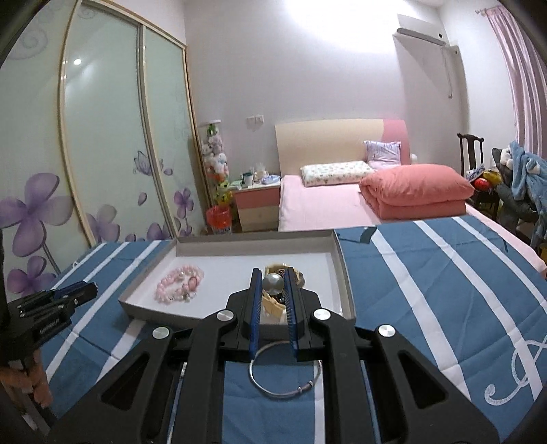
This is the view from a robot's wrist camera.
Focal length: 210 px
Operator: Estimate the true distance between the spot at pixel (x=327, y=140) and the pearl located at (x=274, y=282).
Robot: 2130 millimetres
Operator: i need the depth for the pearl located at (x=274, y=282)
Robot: 119 millimetres
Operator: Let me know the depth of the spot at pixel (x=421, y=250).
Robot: 308 millimetres
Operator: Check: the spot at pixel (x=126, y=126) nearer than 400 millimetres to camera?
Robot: Nope
